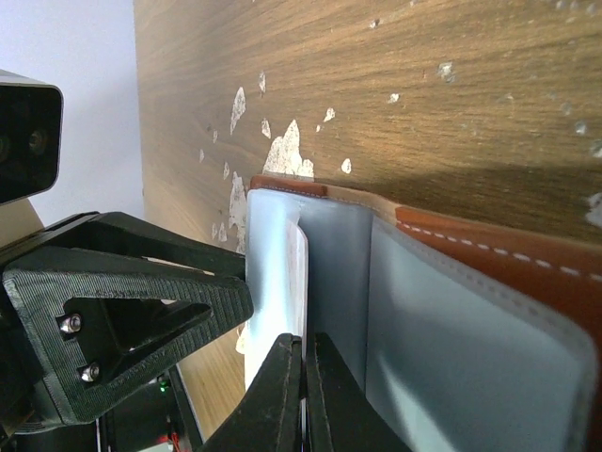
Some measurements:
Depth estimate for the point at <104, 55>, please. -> roughly 0.520 m
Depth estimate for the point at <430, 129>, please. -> roughly 0.080 m
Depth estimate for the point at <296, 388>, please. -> roughly 0.068 m
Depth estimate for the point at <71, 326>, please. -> roughly 0.128 m
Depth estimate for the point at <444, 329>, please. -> roughly 0.072 m
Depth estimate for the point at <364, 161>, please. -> roughly 0.100 m
